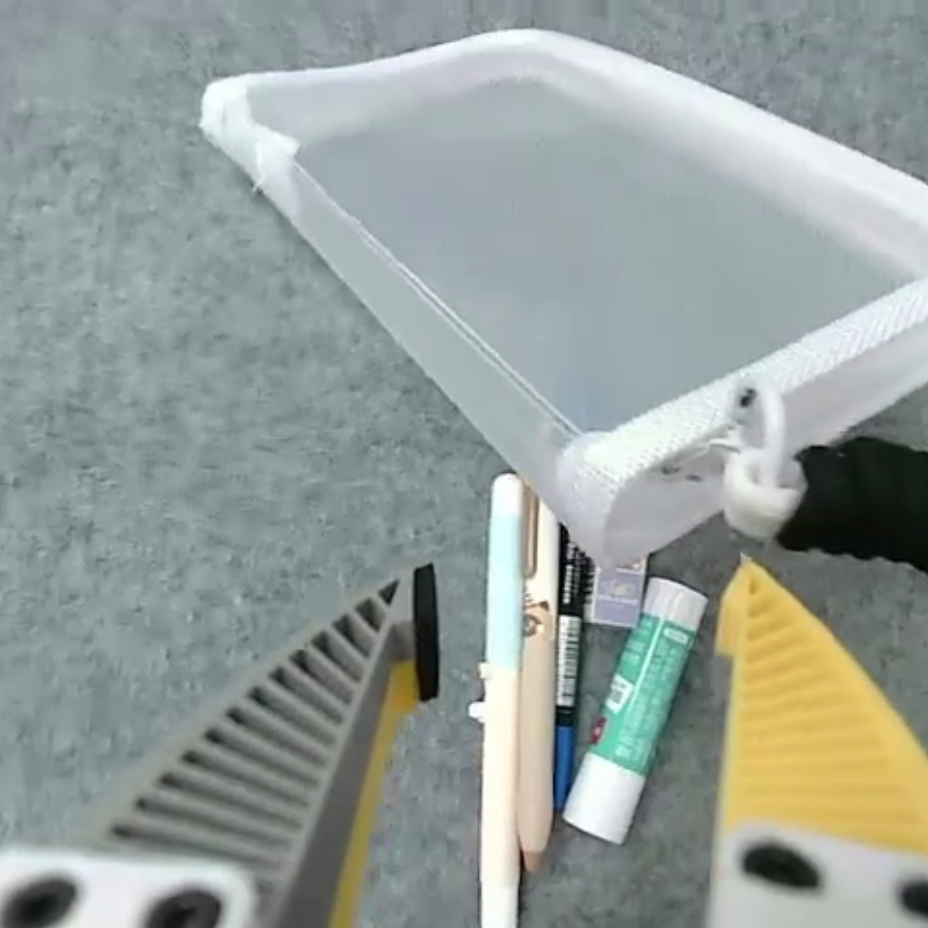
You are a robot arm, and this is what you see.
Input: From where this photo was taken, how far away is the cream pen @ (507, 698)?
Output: Approximately 272 mm.
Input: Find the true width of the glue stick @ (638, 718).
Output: Roughly 19 mm.
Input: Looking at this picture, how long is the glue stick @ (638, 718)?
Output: close to 80 mm
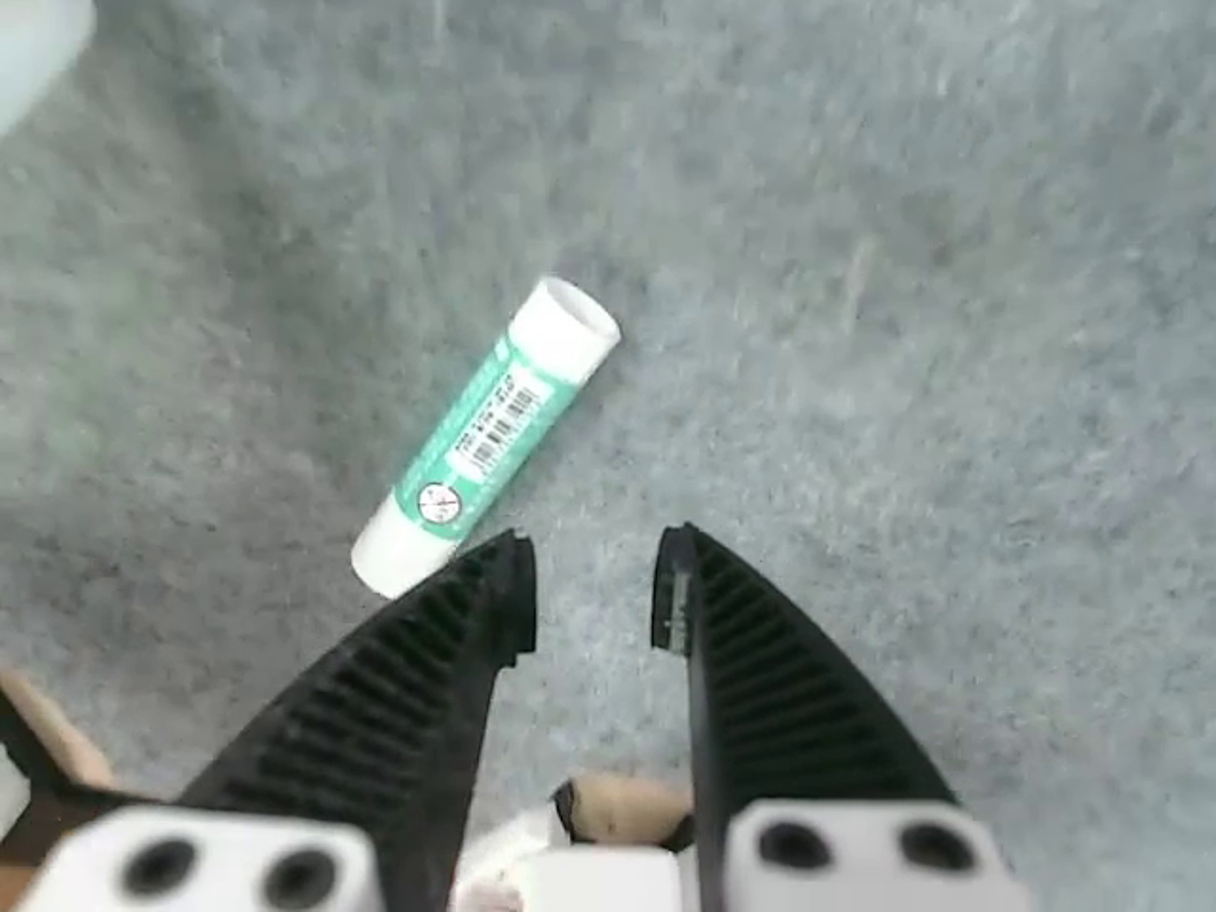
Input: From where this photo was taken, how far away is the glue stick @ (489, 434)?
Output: Approximately 179 mm.
